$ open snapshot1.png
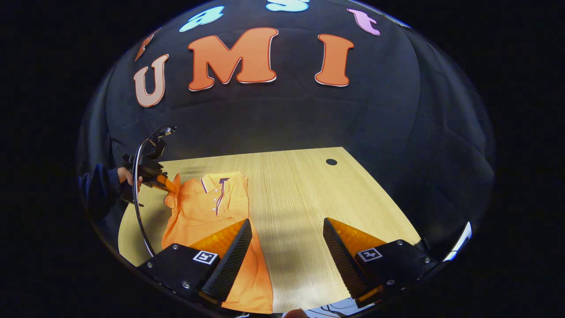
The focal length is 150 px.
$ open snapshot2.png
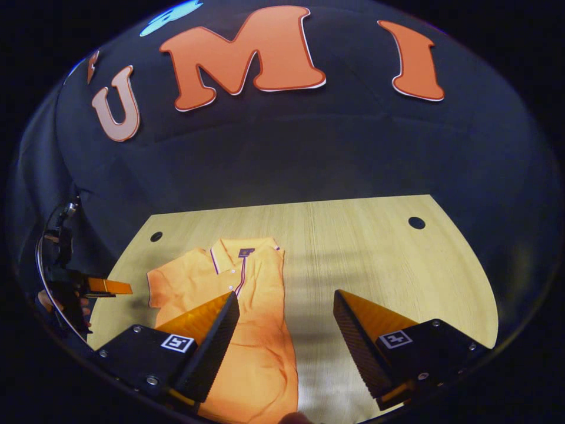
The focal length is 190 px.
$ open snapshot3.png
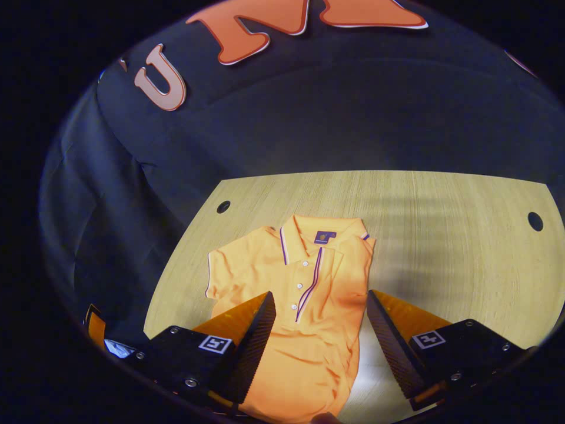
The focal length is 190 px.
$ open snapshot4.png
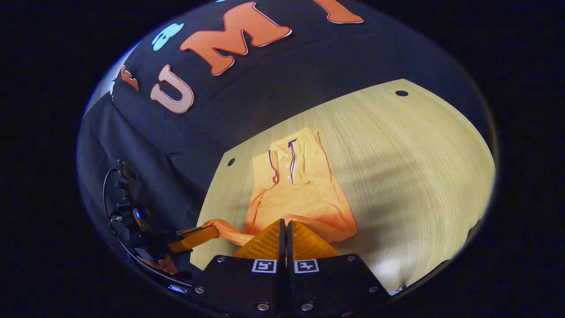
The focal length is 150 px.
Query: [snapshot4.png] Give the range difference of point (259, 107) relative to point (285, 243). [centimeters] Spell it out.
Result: Forty-seven centimetres.
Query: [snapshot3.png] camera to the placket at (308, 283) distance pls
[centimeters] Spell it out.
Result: Thirty centimetres.
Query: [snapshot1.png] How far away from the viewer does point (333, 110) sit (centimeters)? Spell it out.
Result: Fifty-six centimetres.
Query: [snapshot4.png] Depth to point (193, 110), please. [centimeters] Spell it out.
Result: Fifty-six centimetres.
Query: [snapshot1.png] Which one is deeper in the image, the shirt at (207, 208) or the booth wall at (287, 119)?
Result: The booth wall.
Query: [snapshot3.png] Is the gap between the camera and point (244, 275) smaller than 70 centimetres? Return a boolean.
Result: True
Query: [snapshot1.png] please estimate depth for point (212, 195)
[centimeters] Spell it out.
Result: Forty-four centimetres.
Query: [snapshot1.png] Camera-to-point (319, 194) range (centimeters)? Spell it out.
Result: Forty-three centimetres.
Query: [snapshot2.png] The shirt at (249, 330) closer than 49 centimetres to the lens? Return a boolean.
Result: True
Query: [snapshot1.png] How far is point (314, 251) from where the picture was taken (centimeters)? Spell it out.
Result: Twenty-six centimetres.
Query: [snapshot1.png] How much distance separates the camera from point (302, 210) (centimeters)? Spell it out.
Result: Thirty-eight centimetres.
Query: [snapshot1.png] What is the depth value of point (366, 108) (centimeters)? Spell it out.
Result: Fifty-six centimetres.
